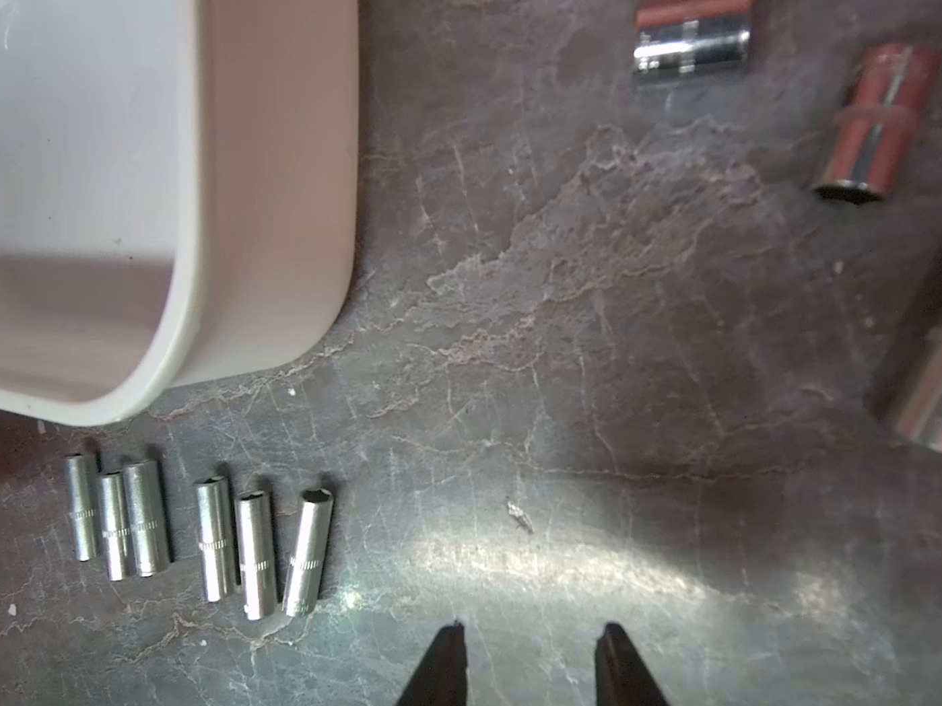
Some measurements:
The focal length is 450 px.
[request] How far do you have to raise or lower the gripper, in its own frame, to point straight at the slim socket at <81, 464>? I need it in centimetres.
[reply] The up/down offset of the slim socket at <81, 464> from the tool axis, in the tool frame, is 3.6 centimetres down.
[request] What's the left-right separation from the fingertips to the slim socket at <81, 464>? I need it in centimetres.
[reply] I need to move sideways to line up with the slim socket at <81, 464>, and the move is 21.4 centimetres to the left.
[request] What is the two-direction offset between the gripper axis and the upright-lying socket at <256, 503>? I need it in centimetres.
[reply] The sideways and vertical offset from the gripper's axis to the upright-lying socket at <256, 503> is 10.5 centimetres to the left and 2.5 centimetres down.
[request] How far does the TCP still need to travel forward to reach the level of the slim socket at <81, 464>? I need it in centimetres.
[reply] The slim socket at <81, 464> lies ahead of the gripper tips, along the gripper axis, by 11.7 centimetres.
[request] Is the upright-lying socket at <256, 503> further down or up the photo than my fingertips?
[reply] The upright-lying socket at <256, 503> is further up in the photo.
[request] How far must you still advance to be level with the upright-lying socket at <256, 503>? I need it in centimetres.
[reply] The axial distance from the jaws to the upright-lying socket at <256, 503> is 7.7 centimetres.
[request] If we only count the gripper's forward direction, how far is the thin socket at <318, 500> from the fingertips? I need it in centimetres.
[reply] The approach depth from the fingertips to the thin socket at <318, 500> is about 6.9 centimetres.
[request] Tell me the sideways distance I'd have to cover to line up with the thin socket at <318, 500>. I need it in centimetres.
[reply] The left/right gap between the gripper fingers and the thin socket at <318, 500> measures 7.6 centimetres to the left.
